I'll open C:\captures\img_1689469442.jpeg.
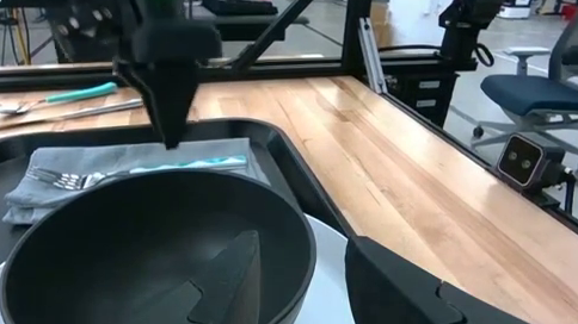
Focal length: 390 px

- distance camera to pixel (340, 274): 27.9 cm
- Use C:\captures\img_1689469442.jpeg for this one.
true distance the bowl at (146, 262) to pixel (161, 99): 14.6 cm
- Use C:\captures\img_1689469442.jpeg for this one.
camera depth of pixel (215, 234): 26.7 cm
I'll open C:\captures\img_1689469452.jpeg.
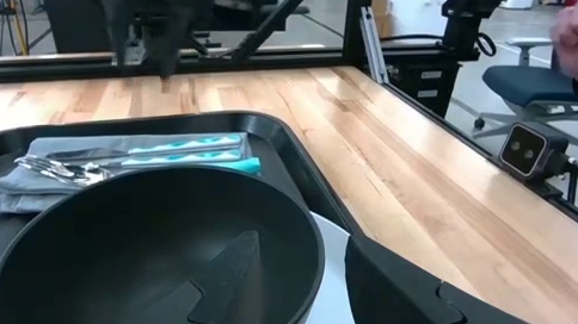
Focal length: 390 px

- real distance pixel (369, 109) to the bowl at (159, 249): 40.2 cm
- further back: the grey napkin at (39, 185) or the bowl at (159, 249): the grey napkin
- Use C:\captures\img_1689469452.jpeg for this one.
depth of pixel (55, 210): 20.7 cm
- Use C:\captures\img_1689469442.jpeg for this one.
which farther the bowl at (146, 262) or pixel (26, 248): the bowl at (146, 262)
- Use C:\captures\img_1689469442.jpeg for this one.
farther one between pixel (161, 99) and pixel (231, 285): pixel (161, 99)
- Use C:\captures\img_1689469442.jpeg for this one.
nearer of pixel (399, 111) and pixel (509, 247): pixel (509, 247)
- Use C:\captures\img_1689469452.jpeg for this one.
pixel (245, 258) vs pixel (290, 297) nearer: pixel (245, 258)
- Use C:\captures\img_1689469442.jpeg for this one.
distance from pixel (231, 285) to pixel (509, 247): 33.3 cm
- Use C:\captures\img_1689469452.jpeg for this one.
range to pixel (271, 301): 21.8 cm
